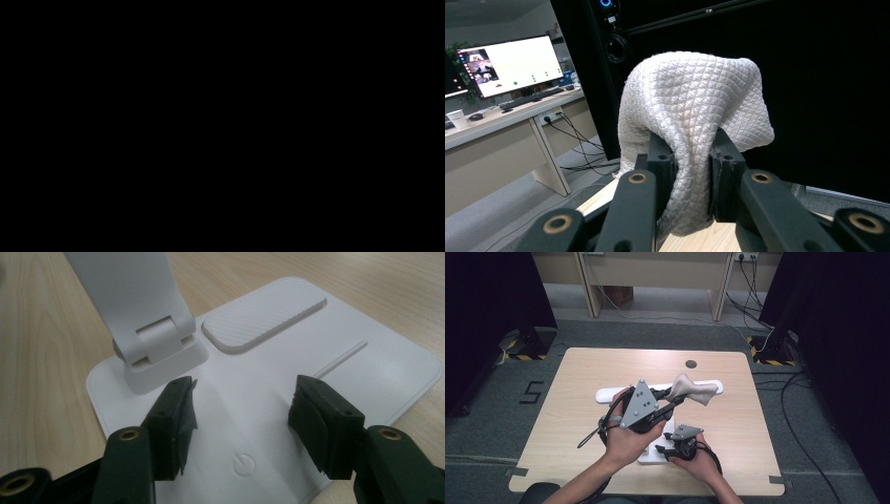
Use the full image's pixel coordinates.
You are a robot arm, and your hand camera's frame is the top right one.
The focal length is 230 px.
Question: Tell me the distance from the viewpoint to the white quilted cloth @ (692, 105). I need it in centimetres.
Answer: Around 9 cm.

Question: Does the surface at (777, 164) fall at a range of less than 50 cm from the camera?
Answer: No

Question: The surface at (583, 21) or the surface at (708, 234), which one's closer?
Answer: That would be the surface at (708, 234).

